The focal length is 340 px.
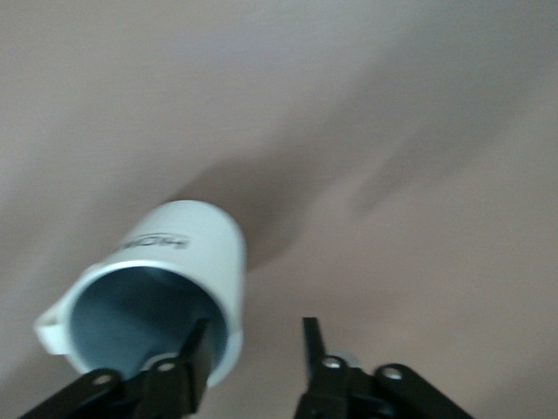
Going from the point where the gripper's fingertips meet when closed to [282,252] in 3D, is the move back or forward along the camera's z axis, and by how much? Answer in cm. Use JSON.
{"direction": "forward", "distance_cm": 8.8}

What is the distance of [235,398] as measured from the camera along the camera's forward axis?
0.29m

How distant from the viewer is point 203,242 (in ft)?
0.56

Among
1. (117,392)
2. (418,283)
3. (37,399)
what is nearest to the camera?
(117,392)

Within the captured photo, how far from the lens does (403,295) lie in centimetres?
27.0

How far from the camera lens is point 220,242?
0.19 m

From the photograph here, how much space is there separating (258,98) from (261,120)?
14 mm

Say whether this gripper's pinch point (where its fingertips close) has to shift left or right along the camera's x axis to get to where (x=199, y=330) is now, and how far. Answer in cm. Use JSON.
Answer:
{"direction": "left", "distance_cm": 2.5}

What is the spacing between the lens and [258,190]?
23.5cm

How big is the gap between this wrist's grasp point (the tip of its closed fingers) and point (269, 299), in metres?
0.10

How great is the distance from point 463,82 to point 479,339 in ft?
0.70

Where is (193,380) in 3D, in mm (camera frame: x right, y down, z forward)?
(-32, 62, 123)

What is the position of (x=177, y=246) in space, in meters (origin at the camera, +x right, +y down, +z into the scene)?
(-0.048, 0.016, 0.155)

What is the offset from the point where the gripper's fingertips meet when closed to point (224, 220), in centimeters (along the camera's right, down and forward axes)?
(-2.7, -5.3, 5.9)

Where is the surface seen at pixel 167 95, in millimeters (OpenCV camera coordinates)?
(-71, -73, 212)

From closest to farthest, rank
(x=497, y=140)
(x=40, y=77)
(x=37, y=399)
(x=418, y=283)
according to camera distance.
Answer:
(x=40, y=77), (x=497, y=140), (x=418, y=283), (x=37, y=399)

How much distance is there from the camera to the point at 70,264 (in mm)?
246

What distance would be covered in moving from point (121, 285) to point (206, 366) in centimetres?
8.0

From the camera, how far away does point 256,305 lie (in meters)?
0.26

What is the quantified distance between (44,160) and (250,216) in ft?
0.46

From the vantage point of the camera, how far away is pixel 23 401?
0.944 ft

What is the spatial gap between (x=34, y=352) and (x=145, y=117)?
0.708 feet

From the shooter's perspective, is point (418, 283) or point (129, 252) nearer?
point (129, 252)

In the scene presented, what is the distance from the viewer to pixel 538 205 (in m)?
0.25

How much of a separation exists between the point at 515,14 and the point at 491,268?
17.7cm

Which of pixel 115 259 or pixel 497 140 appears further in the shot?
pixel 497 140

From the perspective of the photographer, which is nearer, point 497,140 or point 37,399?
point 497,140
